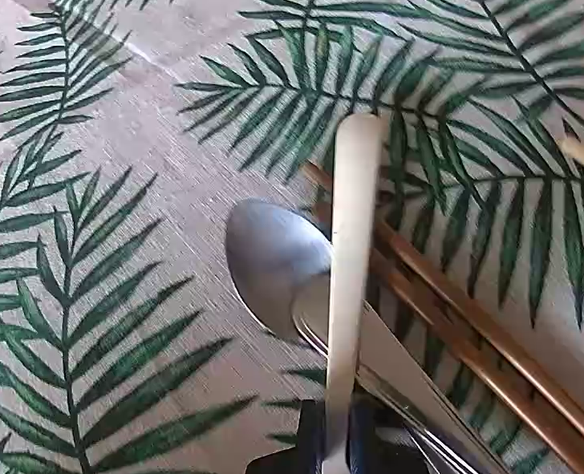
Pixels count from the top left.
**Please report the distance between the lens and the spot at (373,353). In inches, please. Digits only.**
5.1

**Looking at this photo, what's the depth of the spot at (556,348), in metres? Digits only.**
0.122

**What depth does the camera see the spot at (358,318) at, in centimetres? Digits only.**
12.5

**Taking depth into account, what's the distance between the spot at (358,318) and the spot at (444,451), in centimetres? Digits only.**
4.2

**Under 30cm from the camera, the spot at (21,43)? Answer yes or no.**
yes

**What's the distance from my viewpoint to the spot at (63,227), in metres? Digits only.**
0.164

